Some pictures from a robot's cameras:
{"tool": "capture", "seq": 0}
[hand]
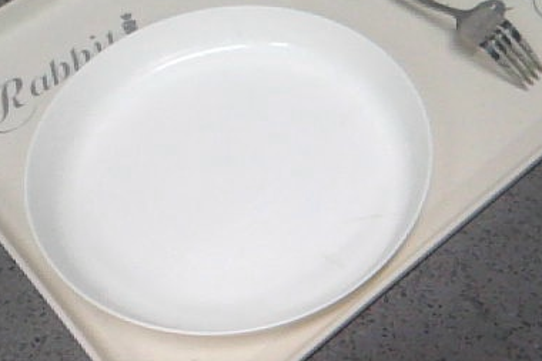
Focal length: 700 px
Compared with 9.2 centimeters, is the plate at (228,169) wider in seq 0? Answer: yep
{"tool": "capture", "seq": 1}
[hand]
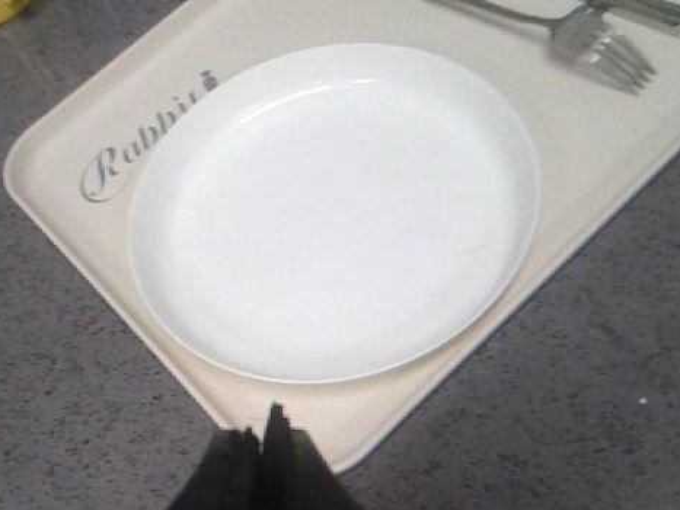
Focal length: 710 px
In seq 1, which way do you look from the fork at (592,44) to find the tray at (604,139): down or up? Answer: down
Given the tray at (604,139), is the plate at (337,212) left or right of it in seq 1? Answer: left
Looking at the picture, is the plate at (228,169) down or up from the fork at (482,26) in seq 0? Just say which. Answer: down
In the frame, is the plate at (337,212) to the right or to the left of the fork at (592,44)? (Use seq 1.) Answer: left
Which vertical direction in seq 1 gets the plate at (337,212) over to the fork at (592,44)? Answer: up
